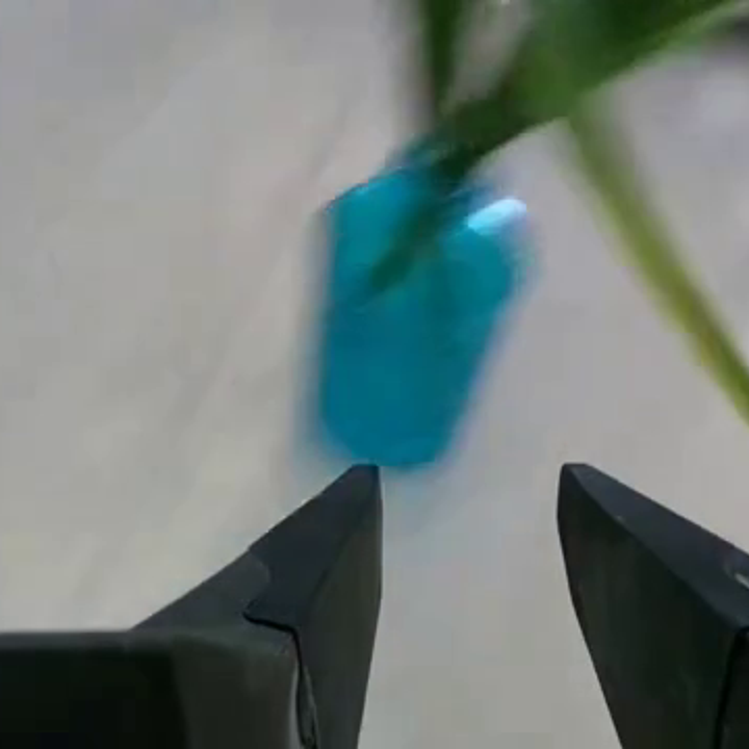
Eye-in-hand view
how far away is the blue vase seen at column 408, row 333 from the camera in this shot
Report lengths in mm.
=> 204 millimeters
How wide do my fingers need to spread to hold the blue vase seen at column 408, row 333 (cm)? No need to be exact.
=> 5 centimeters
